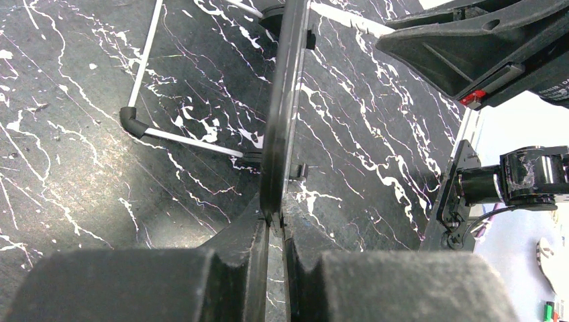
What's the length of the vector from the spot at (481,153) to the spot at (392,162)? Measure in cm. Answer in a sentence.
The vector from the spot at (481,153) to the spot at (392,162) has a length of 31.3 centimeters.
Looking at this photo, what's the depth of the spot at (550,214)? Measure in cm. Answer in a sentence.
The spot at (550,214) is at a depth of 78.4 centimeters.
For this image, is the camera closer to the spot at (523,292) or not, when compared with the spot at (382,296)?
No
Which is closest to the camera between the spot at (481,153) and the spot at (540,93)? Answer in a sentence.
The nearer to the camera, of the spot at (481,153) and the spot at (540,93), is the spot at (540,93).
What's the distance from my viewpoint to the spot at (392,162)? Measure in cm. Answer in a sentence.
The distance between the lens and the spot at (392,162) is 41.2 centimeters.
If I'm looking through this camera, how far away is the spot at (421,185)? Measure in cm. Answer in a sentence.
In this image, the depth of the spot at (421,185) is roughly 44.4 centimeters.
